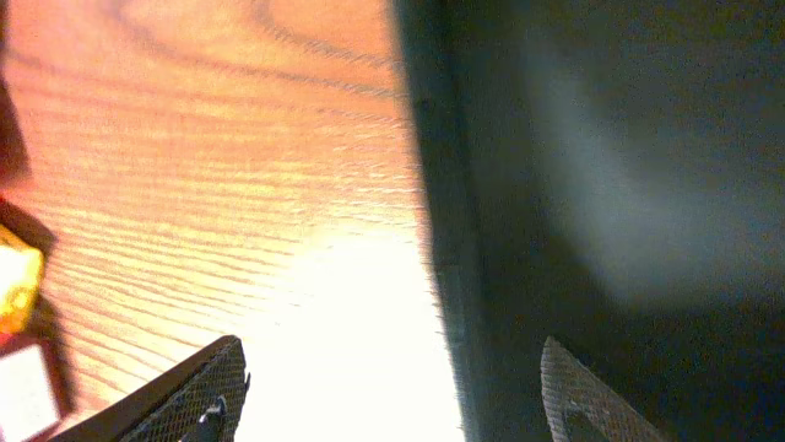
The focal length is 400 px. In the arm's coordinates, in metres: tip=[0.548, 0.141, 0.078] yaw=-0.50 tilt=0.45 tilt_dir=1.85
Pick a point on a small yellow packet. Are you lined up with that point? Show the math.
Small yellow packet: pixel (20, 257)
Spot straight below the gripper: (451, 278)
Gap right in the picture ≈ -0.266 m
Gap up in the picture ≈ -0.008 m, ignoring height (the point only appears above the landing spot because of the viewpoint)
Picture right, in the arm's axes = (cos(yaw), sin(yaw)) = (cos(-0.50), sin(-0.50)) = (0.878, -0.479)
Picture up, in the arm's axes = (-sin(yaw), cos(yaw)) = (0.479, 0.878)
Move = gap right × picture right + gap up × picture up = -0.266 × (0.878, -0.479) + (-0.008) × (0.479, 0.878) = (-0.237, 0.120) m
Goal = tip + move = (0.548, 0.141) + (-0.237, 0.120) = (0.311, 0.261) m
Distance to move = √((-0.237)² + 0.120²) = 0.266 m
Lined up (within 0.02 m)? 0.266 ≥ 0.02, so no
